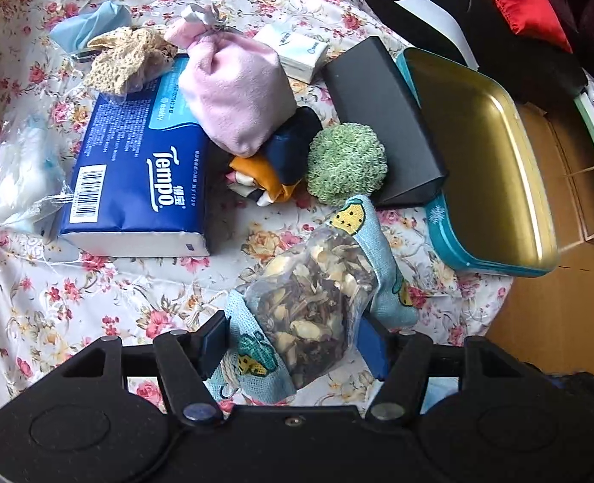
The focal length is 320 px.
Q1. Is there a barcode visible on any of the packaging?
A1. Yes, there is.

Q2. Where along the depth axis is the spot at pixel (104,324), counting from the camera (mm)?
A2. 199

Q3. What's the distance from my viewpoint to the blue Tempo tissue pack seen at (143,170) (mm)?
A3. 178

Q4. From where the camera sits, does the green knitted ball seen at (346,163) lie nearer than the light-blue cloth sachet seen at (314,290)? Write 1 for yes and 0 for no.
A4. 0

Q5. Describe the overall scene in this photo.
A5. A black gripper reaches over a table covered with a floral cloth, with a clear bag of dried pieces between its jaws. Around it are a pack of tissues, a pink fabric bundle, a bumpy green ball, a black case and an open metal tin. Part of a wooden floor shows at the right.

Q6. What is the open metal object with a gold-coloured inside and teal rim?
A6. An empty tin or tin lid

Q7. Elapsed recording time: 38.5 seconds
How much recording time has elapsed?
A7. The elapsed recording time is 38.5 seconds.

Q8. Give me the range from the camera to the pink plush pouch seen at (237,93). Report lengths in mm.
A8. 172

